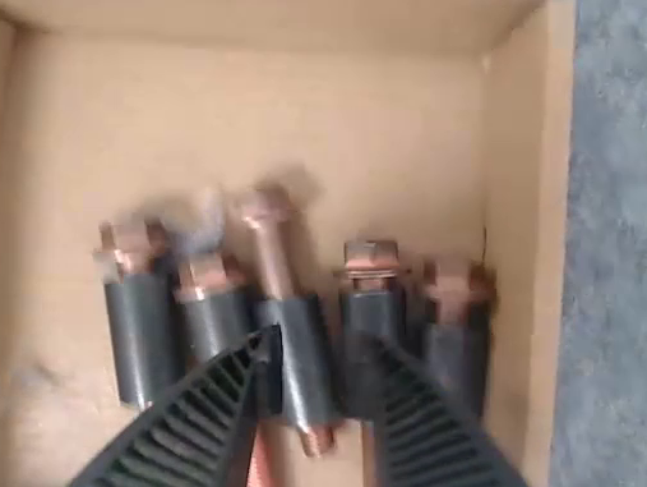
> How far are the copper bolt located at (369, 257) and the dark sleeve located at (139, 331) from each other? Report lengths in cm. Tell me briefly.
Roughly 6.8cm in a straight line.
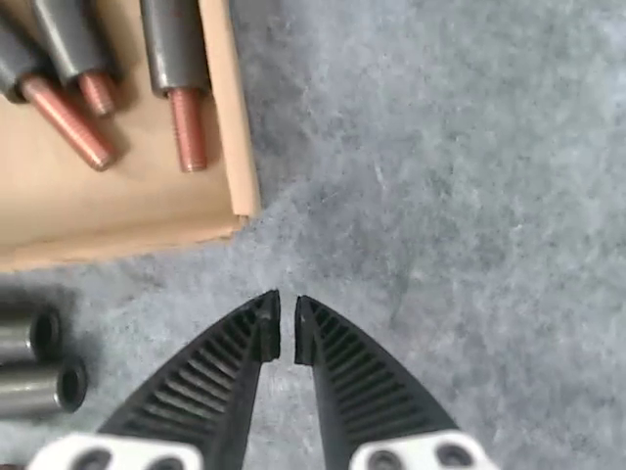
> How far are the box located at (235, 148) and pixel (584, 318) from each other? Report lengths in cm. Tell me briefly.
Roughly 12.9cm in a straight line.
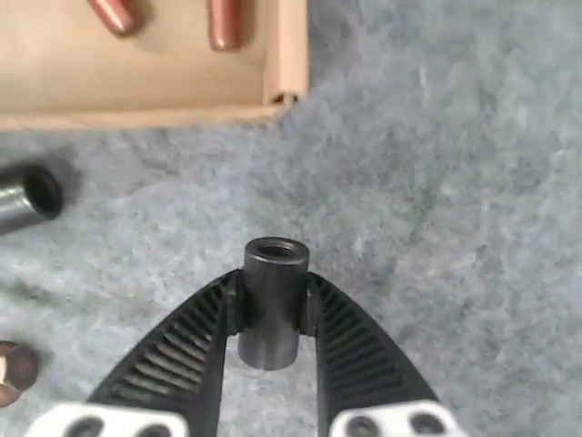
> How far are pixel (579, 147) and pixel (64, 328) from each other? Report lengths in cm. Tell me briefly.
Roughly 18.1cm in a straight line.
